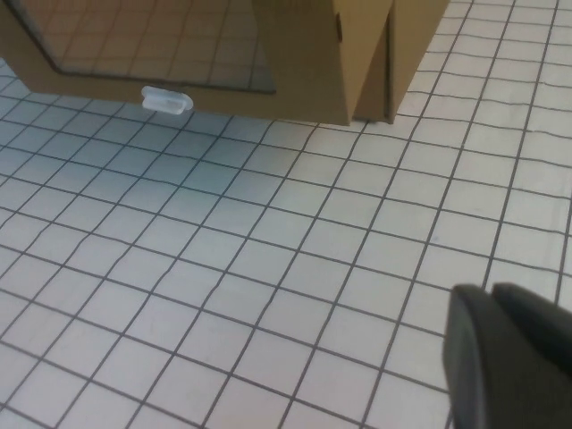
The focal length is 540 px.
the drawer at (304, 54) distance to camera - 31.5 centimeters
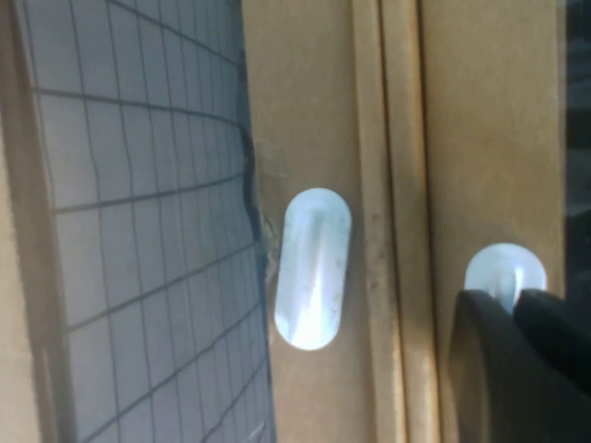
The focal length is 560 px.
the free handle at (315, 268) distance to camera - 13.2 centimeters
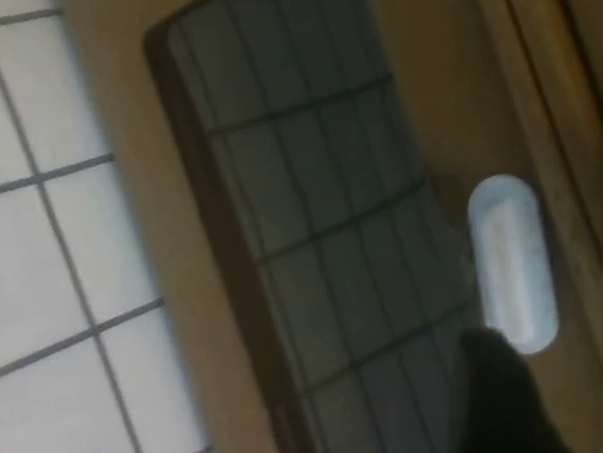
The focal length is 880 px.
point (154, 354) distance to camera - 28.1 centimeters
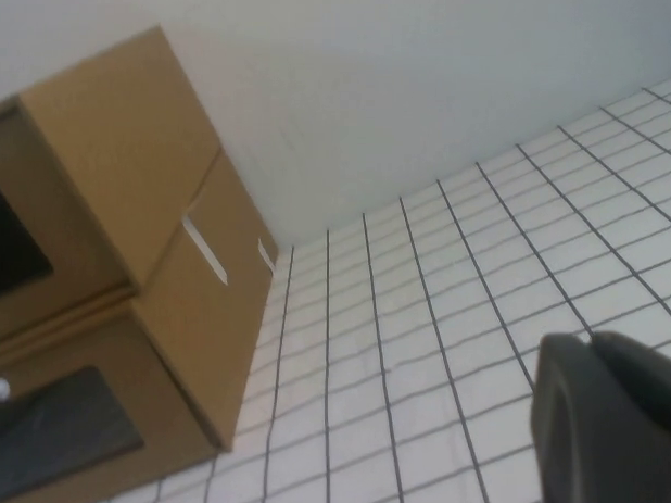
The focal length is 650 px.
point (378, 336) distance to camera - 54.2 centimeters
